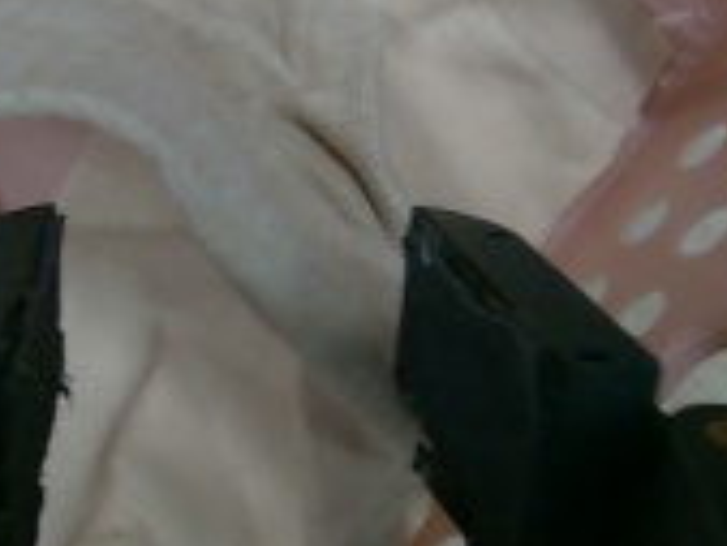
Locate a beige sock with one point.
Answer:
(101, 10)

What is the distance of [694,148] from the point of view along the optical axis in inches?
6.37

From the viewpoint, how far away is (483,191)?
0.172 meters

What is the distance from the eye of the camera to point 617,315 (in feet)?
0.493

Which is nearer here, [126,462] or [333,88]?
[333,88]

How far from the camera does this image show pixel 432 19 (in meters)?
0.164

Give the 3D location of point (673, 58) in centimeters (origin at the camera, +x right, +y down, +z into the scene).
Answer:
(5.3, -3.8, 17.8)

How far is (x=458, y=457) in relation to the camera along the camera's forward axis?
3.50 inches

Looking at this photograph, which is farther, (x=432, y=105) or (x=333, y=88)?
(x=432, y=105)

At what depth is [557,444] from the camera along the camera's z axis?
0.076 meters

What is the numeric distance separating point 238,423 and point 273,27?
6.9 cm

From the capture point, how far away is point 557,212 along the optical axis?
17.5 centimetres

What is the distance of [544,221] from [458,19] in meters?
0.039

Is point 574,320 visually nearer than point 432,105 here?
Yes

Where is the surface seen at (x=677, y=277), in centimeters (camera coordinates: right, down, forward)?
(4.3, 0.0, 14.6)

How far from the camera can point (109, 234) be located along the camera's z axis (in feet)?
0.519

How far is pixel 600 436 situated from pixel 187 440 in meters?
0.103

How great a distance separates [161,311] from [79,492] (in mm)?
35
